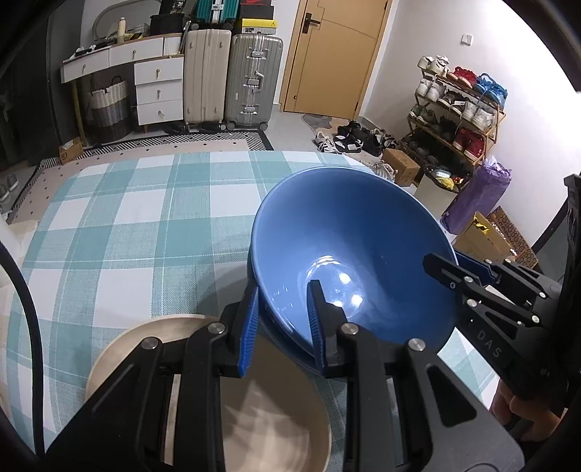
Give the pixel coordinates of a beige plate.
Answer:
(119,349)

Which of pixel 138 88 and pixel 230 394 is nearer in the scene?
pixel 230 394

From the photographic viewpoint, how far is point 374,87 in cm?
245.4

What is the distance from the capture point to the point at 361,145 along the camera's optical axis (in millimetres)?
1925

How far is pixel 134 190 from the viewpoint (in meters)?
0.364

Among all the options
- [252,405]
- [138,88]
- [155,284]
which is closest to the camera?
[252,405]

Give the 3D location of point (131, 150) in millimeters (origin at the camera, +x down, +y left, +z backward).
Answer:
(-601, 1207, -1377)

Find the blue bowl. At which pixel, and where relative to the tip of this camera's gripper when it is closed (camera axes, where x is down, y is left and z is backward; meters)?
(349, 255), offset (-0.004, -0.070, -0.102)

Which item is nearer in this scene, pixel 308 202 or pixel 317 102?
pixel 308 202

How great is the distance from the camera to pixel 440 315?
0.152 metres

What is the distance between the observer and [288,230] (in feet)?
0.665

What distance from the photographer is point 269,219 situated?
6.95 inches

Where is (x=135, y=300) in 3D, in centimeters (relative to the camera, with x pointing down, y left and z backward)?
(9.7, 19.3, -23.0)

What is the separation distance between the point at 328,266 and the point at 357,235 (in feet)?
0.151

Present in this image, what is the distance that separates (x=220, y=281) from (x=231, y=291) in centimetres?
2.1

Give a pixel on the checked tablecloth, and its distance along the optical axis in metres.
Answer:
(127, 232), 0.298 metres

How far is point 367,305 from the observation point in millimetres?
214

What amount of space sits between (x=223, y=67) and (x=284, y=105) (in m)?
1.077

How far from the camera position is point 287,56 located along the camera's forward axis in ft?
6.180

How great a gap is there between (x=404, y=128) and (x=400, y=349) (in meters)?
2.751
